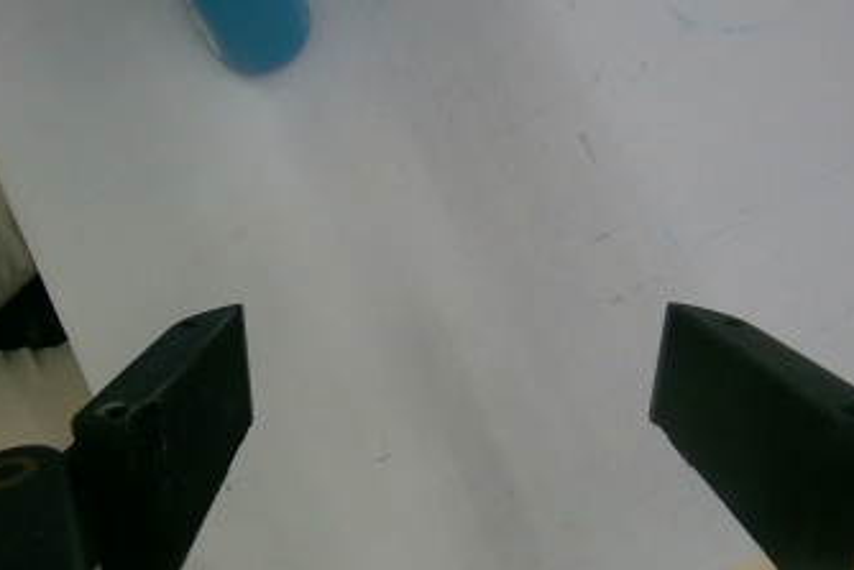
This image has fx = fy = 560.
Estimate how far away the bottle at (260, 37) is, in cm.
21.8
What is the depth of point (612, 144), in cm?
23.8
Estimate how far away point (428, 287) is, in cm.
23.4
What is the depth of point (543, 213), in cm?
23.5
